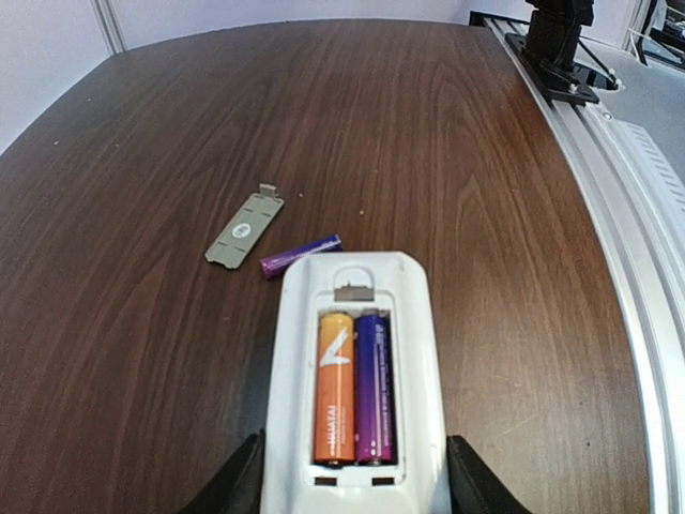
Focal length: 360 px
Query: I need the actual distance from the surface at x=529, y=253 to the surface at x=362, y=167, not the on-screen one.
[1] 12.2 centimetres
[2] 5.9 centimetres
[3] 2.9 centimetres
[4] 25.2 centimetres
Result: [1]
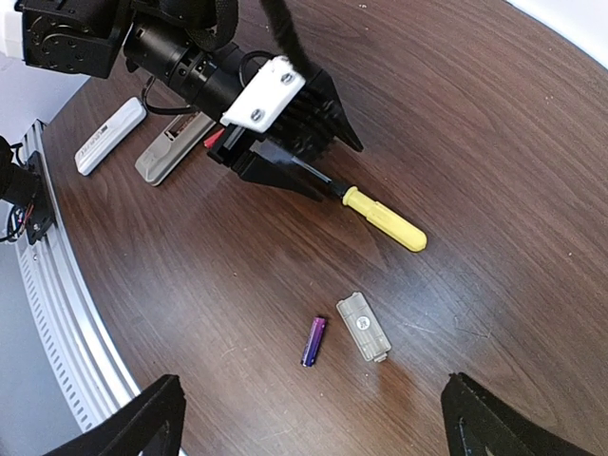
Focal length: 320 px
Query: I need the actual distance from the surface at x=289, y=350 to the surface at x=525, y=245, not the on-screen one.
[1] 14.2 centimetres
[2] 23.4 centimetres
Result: [2]
